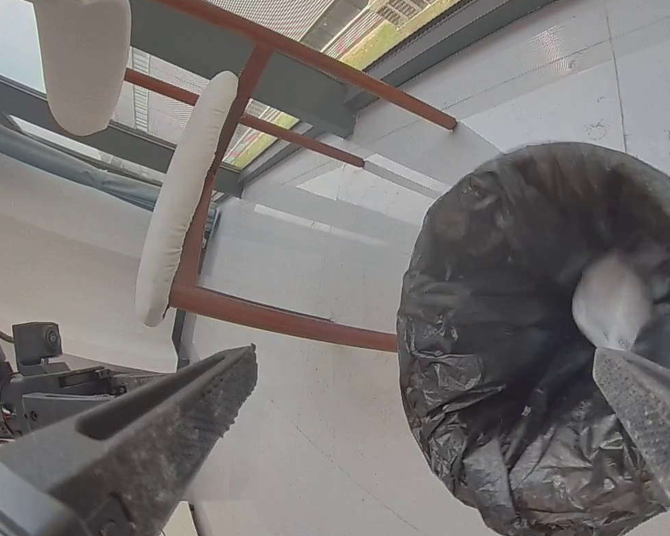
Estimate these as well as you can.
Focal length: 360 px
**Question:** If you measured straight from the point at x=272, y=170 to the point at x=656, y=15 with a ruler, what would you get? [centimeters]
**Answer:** about 164.6 centimeters

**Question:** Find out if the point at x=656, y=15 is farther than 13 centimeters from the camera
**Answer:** yes

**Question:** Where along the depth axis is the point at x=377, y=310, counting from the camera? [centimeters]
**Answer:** about 74.6 centimeters

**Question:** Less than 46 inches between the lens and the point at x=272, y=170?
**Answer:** no

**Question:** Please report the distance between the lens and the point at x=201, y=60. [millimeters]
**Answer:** about 790 millimeters

